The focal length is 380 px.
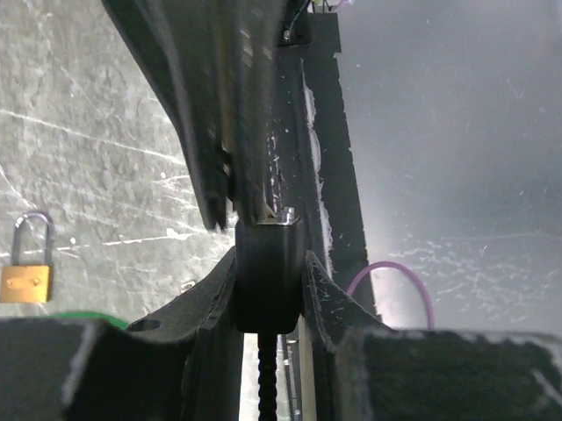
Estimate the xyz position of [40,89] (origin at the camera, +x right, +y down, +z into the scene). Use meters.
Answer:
(-0.333, -0.169, 0.532)

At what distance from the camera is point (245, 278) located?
0.341 ft

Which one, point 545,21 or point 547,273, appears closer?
point 547,273

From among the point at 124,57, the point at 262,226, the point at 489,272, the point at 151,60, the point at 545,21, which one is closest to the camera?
the point at 151,60

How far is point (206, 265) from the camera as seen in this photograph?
0.501 metres

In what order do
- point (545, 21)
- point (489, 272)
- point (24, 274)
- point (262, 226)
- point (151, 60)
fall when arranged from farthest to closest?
point (545, 21)
point (489, 272)
point (24, 274)
point (262, 226)
point (151, 60)

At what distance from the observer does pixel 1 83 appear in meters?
0.531

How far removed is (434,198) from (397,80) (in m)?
0.183

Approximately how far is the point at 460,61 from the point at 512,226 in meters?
0.258

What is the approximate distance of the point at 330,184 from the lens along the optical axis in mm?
521

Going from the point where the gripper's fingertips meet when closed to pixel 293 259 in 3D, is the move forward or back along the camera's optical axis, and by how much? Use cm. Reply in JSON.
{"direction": "back", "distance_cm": 4.5}

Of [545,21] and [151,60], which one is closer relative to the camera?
[151,60]

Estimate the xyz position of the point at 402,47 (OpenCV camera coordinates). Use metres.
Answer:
(0.183, -0.244, 0.562)

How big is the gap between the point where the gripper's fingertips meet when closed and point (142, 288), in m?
0.395

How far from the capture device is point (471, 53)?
0.567 meters

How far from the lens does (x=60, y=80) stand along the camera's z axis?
53.5 cm

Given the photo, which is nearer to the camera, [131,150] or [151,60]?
[151,60]

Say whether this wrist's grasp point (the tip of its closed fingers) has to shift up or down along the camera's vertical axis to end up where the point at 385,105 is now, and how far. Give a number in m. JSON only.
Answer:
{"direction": "up", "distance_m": 0.170}

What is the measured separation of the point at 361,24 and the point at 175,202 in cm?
37.8

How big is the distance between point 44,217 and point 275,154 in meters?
0.314

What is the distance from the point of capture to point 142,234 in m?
0.504

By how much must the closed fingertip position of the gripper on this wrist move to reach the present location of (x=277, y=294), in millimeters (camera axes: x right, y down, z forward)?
(0, 4, -48)

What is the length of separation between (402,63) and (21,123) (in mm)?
545

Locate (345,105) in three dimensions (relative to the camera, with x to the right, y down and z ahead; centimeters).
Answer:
(9.3, -15.0, 54.2)

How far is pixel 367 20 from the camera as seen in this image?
56.7cm

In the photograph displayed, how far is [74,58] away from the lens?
0.542 metres

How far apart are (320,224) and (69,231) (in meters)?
0.331
